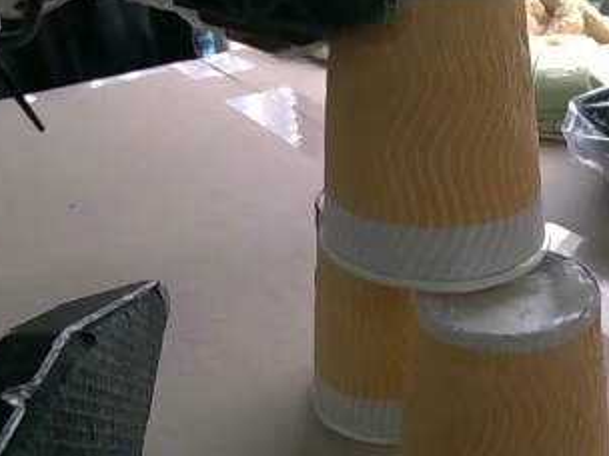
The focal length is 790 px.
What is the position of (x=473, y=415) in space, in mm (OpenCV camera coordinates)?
(47, 52, 217)

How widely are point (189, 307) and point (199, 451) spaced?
10.3 cm

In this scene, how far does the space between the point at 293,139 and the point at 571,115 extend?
0.21m

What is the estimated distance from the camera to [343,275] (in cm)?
28.1

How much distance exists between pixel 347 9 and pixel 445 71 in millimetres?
30

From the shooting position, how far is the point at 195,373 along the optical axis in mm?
344

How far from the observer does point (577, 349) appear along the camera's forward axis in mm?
206

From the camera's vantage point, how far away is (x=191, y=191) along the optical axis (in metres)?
0.51

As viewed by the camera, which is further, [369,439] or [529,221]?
[369,439]

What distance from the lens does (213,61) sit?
2.613ft

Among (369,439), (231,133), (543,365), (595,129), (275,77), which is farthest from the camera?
(275,77)

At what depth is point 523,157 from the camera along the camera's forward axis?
0.709ft

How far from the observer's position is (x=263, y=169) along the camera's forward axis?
536 millimetres

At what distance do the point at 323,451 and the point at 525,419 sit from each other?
0.10 m

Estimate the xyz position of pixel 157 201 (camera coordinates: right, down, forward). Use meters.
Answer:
(-0.092, -0.017, 0.506)

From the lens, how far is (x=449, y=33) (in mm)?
198

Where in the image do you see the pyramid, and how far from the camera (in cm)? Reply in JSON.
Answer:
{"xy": [447, 337], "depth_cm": 21.5}

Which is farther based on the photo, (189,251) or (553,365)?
(189,251)
